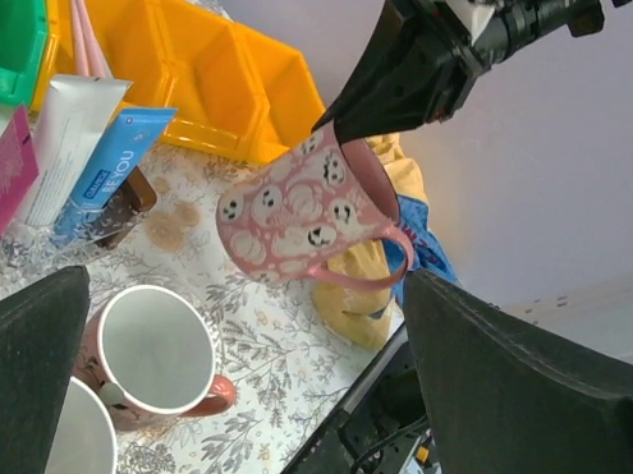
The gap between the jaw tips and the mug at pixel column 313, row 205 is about twenty-four centimetres.
